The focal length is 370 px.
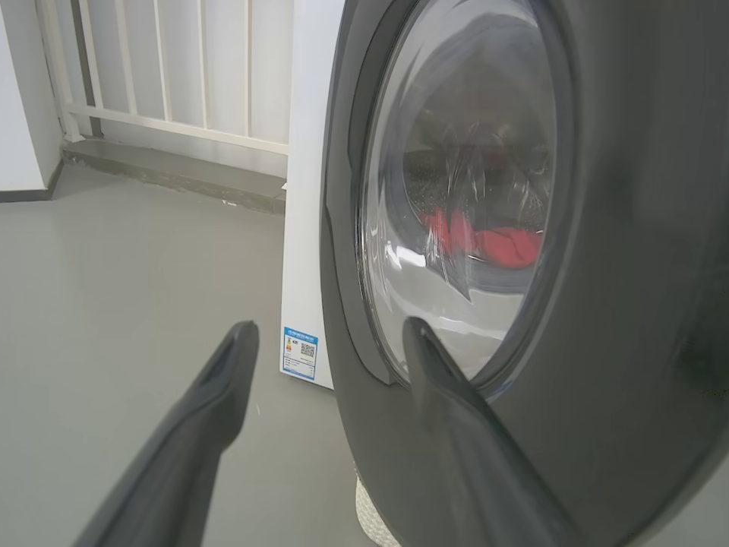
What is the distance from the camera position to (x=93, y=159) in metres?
1.236

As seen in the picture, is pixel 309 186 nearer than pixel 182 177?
Yes

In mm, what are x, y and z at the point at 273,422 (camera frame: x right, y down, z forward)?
(-149, 246, 589)

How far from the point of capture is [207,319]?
2.468ft

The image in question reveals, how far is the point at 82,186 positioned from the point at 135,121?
0.297 metres

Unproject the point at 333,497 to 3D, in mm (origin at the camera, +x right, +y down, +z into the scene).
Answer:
(-44, 323, 514)

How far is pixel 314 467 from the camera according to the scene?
54.3 centimetres

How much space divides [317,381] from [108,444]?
0.330m

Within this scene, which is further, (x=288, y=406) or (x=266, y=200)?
(x=266, y=200)

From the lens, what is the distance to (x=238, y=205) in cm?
123.2

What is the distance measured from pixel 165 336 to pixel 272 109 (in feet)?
2.621

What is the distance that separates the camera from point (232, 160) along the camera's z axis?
4.293ft

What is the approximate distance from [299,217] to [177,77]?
3.240 ft

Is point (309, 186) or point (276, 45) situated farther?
point (276, 45)

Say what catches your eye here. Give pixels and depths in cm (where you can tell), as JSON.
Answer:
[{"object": "blue label", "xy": [300, 352], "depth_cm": 63.7}, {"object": "white railing", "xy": [203, 76], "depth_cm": 115.6}, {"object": "door", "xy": [653, 265]}, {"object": "clothes", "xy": [487, 241]}]

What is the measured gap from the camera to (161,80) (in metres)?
1.189

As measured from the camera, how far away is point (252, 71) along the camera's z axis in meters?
1.120

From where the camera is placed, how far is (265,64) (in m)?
1.104
